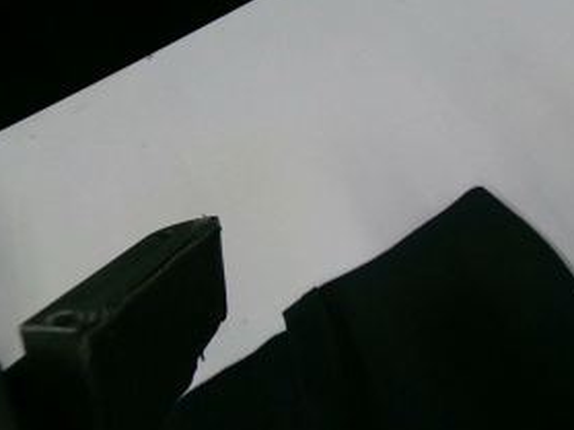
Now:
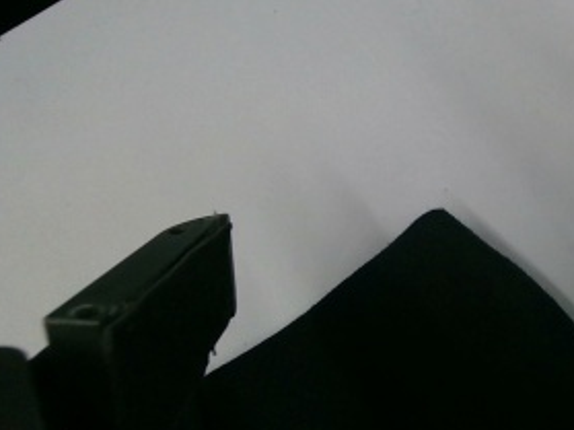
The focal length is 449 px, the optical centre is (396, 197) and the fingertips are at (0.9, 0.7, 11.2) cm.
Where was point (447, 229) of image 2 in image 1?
[483, 200]
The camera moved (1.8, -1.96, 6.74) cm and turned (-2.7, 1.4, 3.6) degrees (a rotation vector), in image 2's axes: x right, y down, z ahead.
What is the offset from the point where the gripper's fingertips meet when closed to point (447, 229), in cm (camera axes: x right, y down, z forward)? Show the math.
Match in image 1: (483, 200)
Lens distortion: small
Without the rotation = (483, 200) rotated by (2.7, -1.4, -3.6) degrees = (471, 174)
Parallax in y = 174 − 229 = -55 px
Pixels from centre = 174 − 197 = -23 px
Depth = (focal length × move down − pixels from centre × move ahead) ÷ parallax = (449 × (-1.96) − (-23) × 6.74) ÷ (-55) = (-880.04 − (-155.02)) ÷ (-55) = -725.02 ÷ (-55) = 13.2 cm
Right of the camera = (x − centre x) × depth ÷ focal length = (447 − 396) × 13.2 ÷ 449 = 1.5 cm
Down from the camera = (y − centre y) × depth ÷ focal length = (229 − 197) × 13.2 ÷ 449 = 0.9 cm
Offset = (right, down, depth) − fingertips = (1.5, 0.9, 13.2) − (0.9, 0.7, 11.2) = (0.6, 0.2, 2.0) cm
Between the fingers? no
